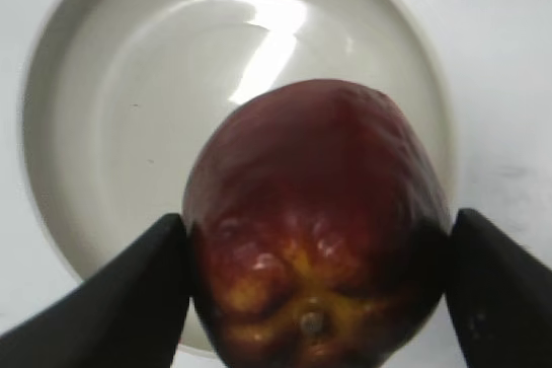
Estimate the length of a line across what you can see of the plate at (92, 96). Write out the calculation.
Real span ≈ 19.3 cm
Edge pixels: (22, 124), (421, 37)
Span in the image = sqrt((421 - 22)^2 + (124 - 37)^2) = 408 px
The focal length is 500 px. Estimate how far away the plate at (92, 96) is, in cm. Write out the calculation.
Depth = focal length * real span / span in the image = 500 * 19.3 / 408 = 23.7 cm
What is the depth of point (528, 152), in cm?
23.4
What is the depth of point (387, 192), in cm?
10.0
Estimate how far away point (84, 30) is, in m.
0.229
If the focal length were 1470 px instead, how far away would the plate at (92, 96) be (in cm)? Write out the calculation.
Depth = focal length * real span / span in the image = 1470 * 19.3 / 408 = 69.5 cm
